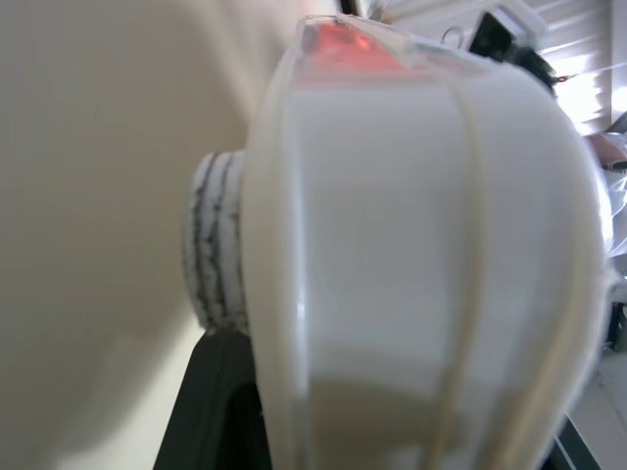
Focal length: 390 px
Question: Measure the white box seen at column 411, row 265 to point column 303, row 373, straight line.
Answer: 1.1in.

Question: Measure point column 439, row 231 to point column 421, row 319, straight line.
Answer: 0.7in.

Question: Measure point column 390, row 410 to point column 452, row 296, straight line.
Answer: 1.0in.

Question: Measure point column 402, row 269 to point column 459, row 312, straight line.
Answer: 0.5in.

